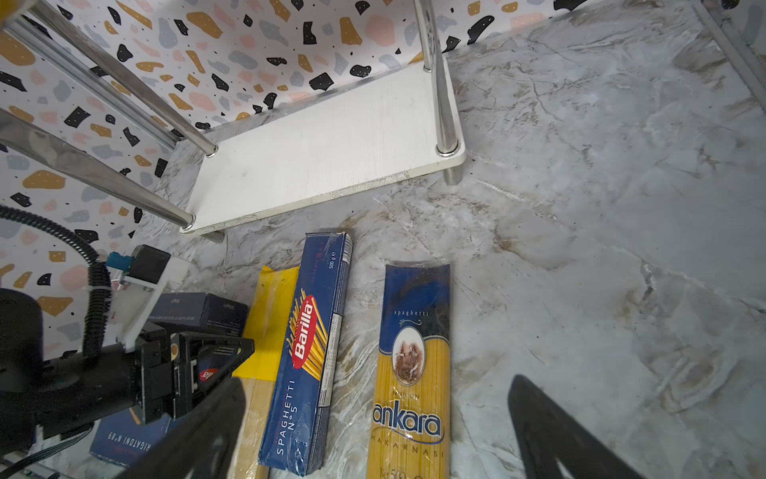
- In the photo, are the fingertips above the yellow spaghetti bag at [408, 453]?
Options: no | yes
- yes
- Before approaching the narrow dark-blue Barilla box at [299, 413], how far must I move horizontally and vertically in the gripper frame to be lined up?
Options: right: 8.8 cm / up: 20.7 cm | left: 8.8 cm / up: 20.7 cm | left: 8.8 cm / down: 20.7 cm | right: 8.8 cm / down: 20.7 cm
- left: 8.8 cm / down: 20.7 cm
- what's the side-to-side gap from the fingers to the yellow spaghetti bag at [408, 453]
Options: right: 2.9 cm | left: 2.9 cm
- right: 2.9 cm
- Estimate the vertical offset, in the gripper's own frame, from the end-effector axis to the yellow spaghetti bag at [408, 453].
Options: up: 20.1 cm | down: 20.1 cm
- down: 20.1 cm
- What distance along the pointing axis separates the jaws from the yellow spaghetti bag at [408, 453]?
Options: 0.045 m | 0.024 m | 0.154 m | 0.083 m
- 0.083 m
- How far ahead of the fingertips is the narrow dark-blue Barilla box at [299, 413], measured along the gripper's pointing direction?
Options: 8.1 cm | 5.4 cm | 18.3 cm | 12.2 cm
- 12.2 cm
